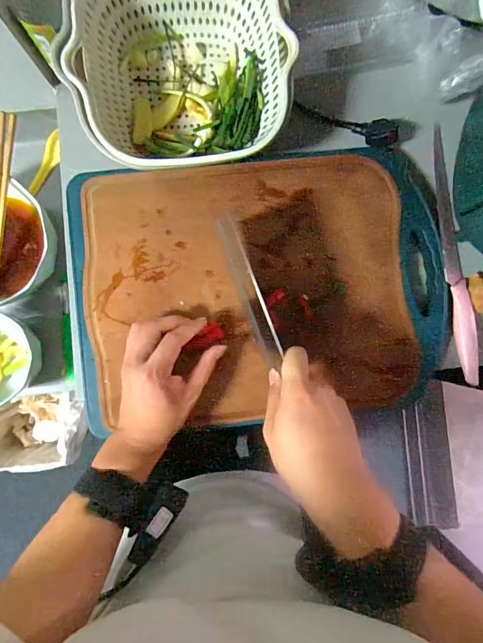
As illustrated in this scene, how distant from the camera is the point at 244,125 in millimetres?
412

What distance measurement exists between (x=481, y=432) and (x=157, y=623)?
1396 mm

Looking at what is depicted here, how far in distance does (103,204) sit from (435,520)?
4.829ft

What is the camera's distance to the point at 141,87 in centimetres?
43.0

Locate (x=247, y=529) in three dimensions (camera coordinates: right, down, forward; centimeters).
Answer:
(0.6, 20.5, 36.5)

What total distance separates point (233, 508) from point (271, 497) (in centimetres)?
4.4

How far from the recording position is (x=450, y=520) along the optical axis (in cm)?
130.8

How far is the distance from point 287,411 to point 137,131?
350mm

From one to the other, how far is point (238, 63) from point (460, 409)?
51.48 inches

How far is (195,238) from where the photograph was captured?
16.97 inches

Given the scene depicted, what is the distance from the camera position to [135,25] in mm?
399

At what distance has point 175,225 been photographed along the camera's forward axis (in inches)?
16.84

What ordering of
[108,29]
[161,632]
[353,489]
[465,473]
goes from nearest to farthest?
[161,632] → [353,489] → [108,29] → [465,473]

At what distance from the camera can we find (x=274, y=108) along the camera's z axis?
15.29 inches

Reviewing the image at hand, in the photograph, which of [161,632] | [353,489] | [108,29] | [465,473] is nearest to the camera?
[161,632]

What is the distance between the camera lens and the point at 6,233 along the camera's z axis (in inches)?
19.37

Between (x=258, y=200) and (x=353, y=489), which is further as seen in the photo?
(x=258, y=200)

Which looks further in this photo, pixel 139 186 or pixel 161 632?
pixel 139 186

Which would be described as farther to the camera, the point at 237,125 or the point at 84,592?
the point at 237,125

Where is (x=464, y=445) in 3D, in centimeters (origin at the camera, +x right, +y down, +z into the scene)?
(78.6, 43.7, 130.9)

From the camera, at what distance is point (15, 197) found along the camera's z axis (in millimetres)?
486

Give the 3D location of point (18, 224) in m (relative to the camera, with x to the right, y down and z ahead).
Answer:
(-0.299, -0.131, 0.499)

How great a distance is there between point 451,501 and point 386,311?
1.244 m
